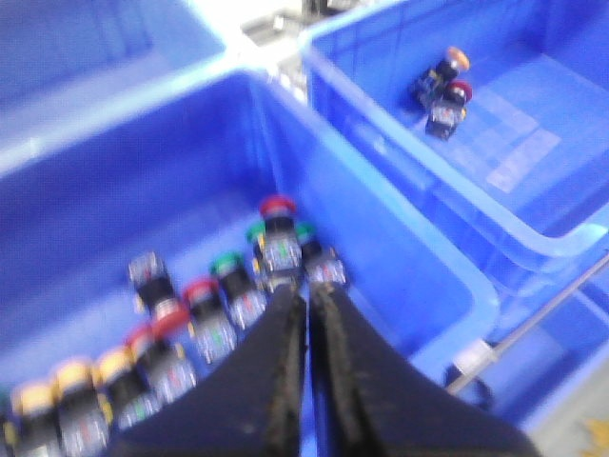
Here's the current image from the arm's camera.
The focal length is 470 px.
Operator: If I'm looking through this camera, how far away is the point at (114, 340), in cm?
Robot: Somewhere near 45.2 centimeters.
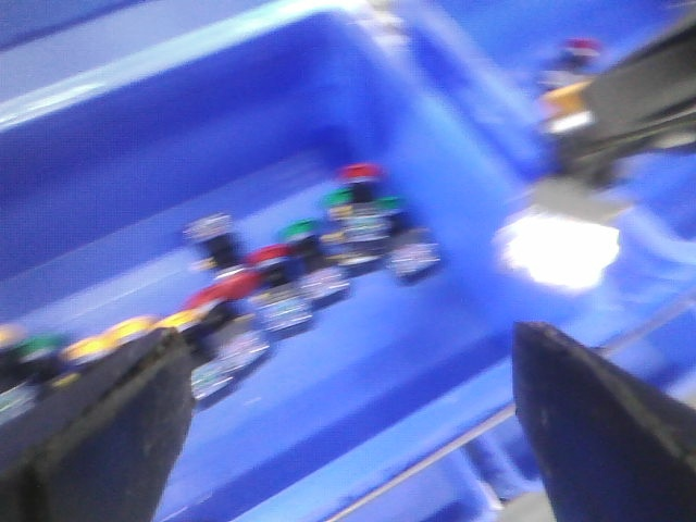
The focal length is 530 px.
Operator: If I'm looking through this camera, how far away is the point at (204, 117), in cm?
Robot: Somewhere near 45.0 centimeters.
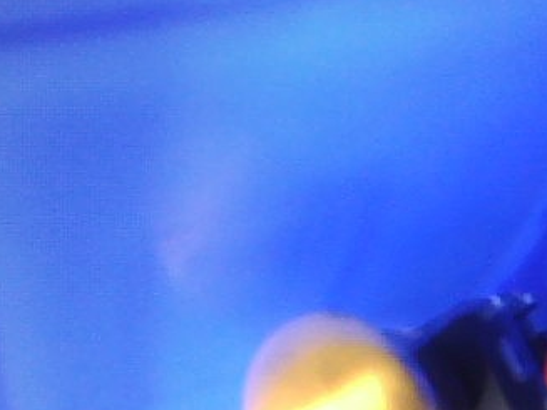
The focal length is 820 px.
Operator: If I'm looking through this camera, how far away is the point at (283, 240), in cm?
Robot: Somewhere near 14.3 centimeters.
